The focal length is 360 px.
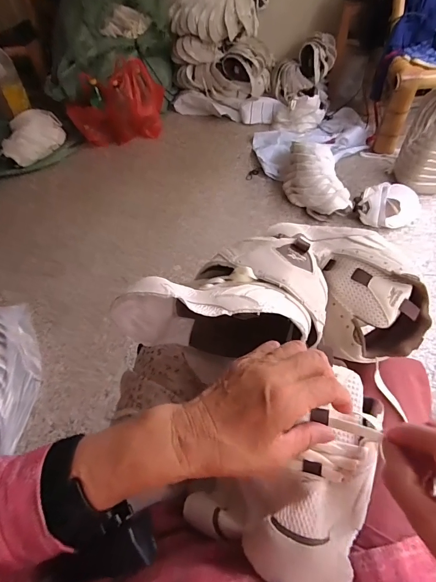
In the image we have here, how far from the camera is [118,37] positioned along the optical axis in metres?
1.631

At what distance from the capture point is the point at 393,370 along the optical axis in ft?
1.439

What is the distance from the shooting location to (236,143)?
5.342ft

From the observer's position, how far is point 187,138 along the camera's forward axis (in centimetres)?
169.2

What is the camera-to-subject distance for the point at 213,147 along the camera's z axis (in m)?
1.634

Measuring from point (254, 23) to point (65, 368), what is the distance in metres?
1.699

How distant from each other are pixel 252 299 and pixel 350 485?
17.5cm

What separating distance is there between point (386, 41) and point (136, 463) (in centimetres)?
176.6

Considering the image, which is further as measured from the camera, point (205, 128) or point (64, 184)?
point (205, 128)

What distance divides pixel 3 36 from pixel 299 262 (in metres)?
1.951

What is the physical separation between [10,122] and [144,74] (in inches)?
24.00

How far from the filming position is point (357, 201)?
1222mm

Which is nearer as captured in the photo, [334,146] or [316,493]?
[316,493]

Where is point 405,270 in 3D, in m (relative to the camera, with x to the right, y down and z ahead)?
(0.205, -0.022, 0.394)

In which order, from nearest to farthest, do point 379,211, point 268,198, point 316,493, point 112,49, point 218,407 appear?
point 218,407
point 316,493
point 379,211
point 268,198
point 112,49

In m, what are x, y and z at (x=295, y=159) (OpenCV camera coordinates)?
(0.282, -0.476, 1.306)

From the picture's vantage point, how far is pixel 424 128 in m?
1.211

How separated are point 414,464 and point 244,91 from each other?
6.011ft

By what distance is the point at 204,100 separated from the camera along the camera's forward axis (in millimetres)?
1700

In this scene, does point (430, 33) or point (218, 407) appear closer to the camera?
point (218, 407)

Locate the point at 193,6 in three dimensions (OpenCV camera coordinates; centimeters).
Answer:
(-10.8, -125.3, 159.0)

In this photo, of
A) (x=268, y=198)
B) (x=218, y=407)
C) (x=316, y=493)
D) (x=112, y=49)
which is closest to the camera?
(x=218, y=407)

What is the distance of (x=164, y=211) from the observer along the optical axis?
4.656ft
